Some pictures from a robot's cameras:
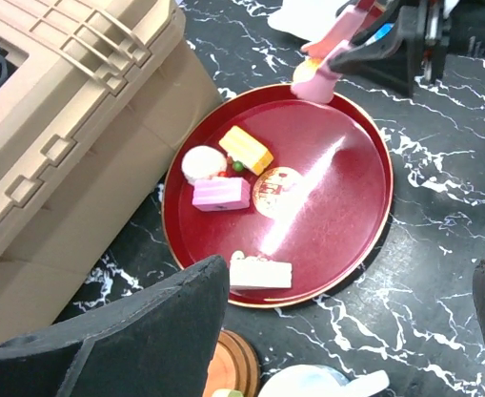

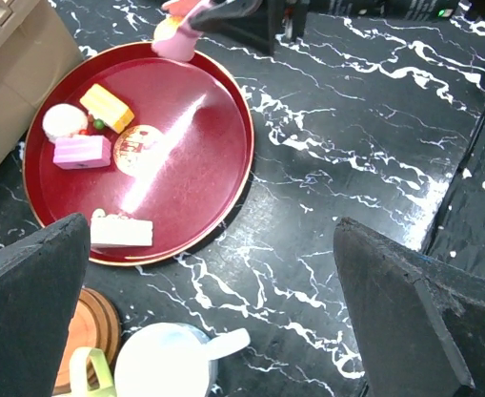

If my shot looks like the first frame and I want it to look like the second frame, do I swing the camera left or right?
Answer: right
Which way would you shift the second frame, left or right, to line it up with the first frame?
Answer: right
